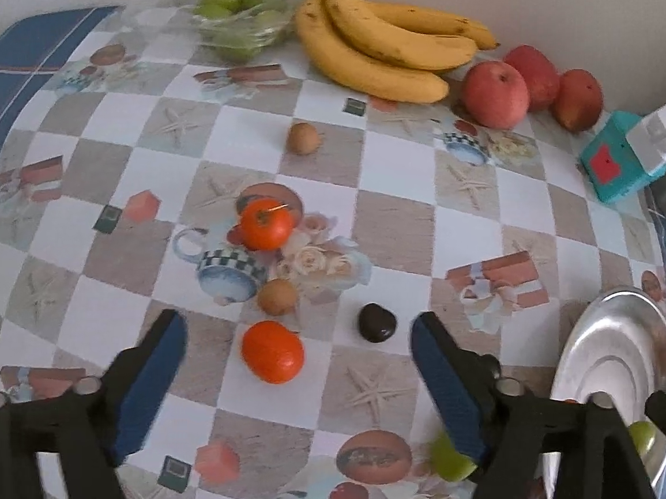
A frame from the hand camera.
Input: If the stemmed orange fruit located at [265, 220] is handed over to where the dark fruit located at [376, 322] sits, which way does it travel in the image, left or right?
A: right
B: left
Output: A: right
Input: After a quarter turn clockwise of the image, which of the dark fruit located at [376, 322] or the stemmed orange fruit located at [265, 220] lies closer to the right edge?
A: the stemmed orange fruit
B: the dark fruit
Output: A: the stemmed orange fruit
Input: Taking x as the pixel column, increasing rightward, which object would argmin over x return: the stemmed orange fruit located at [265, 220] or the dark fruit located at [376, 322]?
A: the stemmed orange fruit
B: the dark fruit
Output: A: the stemmed orange fruit
